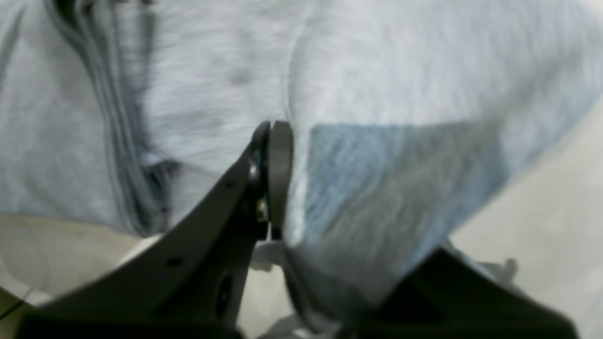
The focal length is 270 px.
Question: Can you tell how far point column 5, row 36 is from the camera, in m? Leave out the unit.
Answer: 0.17

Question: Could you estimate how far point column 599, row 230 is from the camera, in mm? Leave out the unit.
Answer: 146

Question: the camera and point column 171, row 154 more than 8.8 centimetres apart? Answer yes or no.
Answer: Yes

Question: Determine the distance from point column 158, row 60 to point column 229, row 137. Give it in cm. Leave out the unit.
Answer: 7

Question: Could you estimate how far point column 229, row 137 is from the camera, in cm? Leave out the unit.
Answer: 16

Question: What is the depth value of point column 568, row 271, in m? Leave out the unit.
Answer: 0.15

